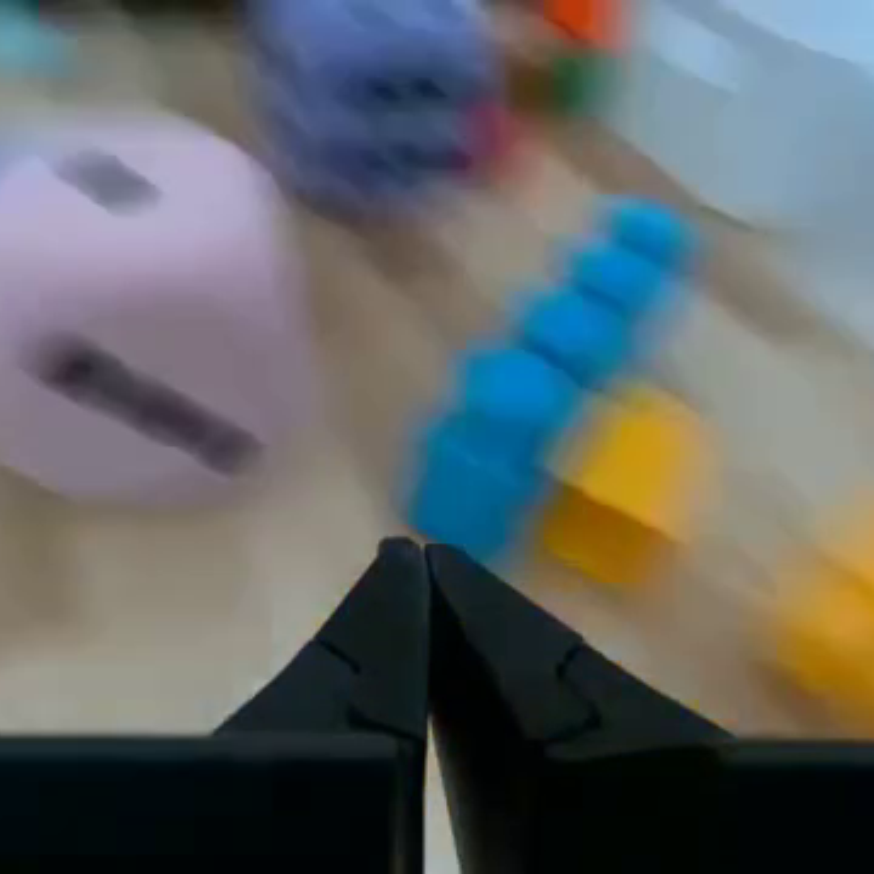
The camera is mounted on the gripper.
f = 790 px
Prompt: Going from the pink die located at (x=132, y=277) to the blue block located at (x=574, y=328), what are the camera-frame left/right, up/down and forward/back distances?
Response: 11.0cm right / 0.6cm down / 3.7cm forward

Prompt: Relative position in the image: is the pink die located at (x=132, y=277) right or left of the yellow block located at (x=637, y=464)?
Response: Left

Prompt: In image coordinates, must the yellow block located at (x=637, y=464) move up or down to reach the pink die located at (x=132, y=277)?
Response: Up

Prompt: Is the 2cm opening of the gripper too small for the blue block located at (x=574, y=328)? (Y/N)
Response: Y

